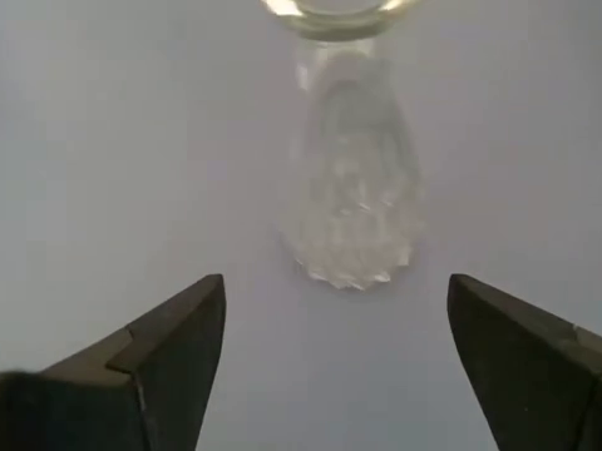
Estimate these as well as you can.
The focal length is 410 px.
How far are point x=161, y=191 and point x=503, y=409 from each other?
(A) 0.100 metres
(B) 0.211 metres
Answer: B
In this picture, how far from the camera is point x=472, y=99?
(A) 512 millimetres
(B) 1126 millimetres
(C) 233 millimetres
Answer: C
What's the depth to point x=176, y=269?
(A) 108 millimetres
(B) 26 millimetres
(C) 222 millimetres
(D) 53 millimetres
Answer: C
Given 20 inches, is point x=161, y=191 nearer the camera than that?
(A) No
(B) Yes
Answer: B
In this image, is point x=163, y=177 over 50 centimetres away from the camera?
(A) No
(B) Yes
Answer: A
